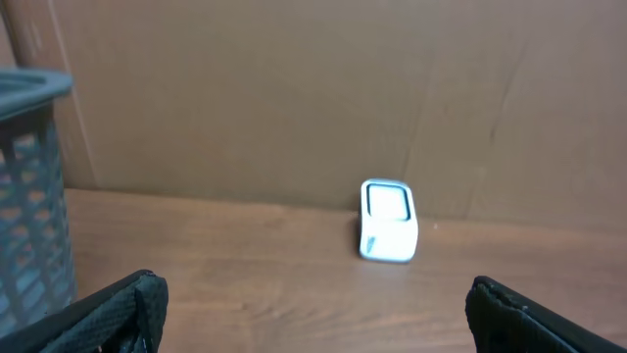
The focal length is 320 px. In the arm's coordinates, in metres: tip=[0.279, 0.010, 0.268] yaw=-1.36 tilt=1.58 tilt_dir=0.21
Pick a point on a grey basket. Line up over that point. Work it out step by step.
Grey basket: at (37, 285)
Spot straight below the gripper: below the picture
Offset right in the picture ≈ -0.249 m
Offset up in the picture ≈ 0.152 m
Picture right, in the arm's axes = (cos(yaw), sin(yaw)) = (cos(-1.36), sin(-1.36)) = (0.209, -0.978)
Picture up, in the arm's axes = (-sin(yaw), cos(yaw)) = (0.978, 0.209)
Move = offset right * picture right + offset up * picture up = -0.249 * (0.209, -0.978) + 0.152 * (0.978, 0.209) = (0.097, 0.275) m
New position = tip + move = (0.279, 0.010) + (0.097, 0.275) = (0.376, 0.285) m
Length of the move = sqrt(0.097^2 + 0.275^2) = 0.292 m
Lined up before the move (within 0.02 m)? 0.292 >= 0.02, so no
